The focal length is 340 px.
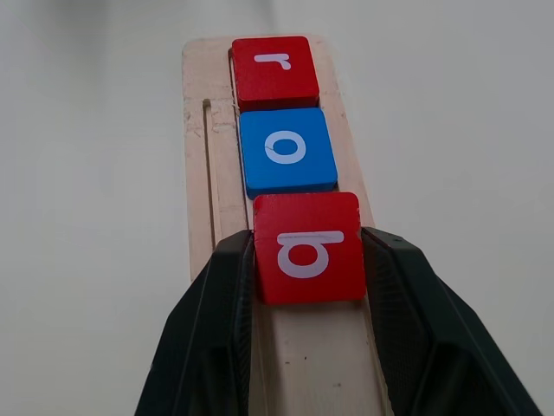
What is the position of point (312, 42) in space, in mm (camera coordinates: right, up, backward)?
(17, 72, -146)

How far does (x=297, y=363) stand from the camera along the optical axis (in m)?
0.10

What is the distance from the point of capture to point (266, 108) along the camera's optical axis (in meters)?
0.12

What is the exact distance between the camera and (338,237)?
9.5cm

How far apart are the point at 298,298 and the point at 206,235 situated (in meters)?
0.04

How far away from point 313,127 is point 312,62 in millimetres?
29

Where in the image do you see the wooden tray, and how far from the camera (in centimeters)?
(218,165), 11.9 centimeters

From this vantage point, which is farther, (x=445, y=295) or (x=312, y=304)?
(x=312, y=304)

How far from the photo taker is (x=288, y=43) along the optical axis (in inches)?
5.22

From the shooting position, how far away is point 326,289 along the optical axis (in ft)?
0.30

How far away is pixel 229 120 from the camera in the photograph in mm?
125

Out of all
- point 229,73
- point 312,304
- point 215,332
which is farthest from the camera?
point 229,73

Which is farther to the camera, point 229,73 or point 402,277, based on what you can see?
point 229,73

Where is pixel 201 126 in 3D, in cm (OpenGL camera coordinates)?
(-2.6, 3.0, -12.4)

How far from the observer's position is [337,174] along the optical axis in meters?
0.11

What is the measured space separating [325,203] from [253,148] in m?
0.03

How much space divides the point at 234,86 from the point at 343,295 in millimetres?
89

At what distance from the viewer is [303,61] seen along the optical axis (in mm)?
130
